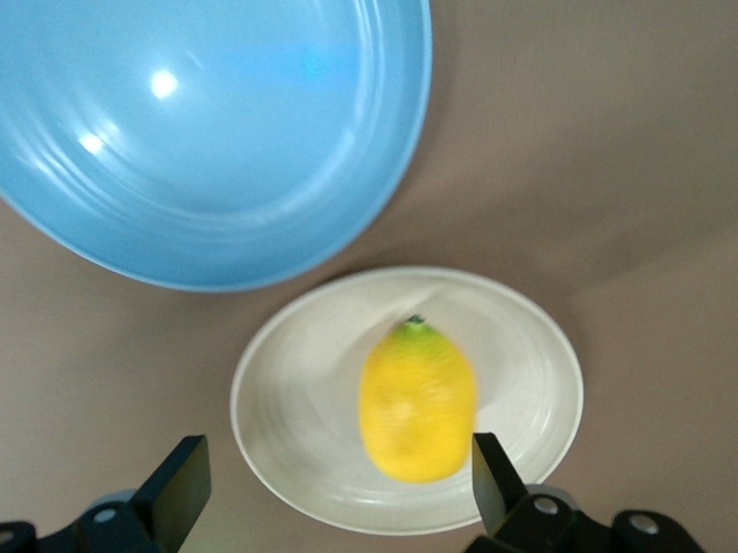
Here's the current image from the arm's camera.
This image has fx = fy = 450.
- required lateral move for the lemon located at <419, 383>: right
